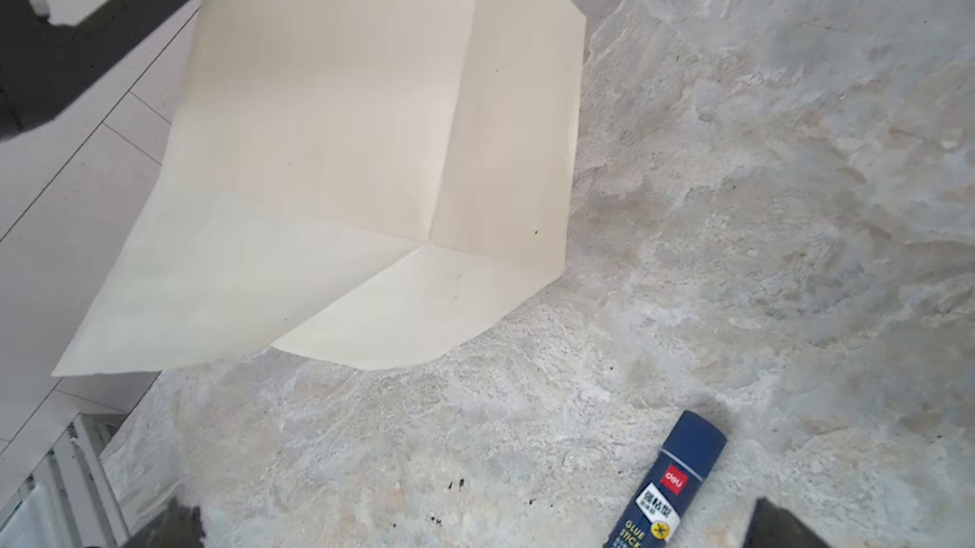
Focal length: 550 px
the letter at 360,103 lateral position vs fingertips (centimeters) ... left: 3.5
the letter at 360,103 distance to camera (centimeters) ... 18.6
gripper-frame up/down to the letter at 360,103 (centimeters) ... up: 3.8
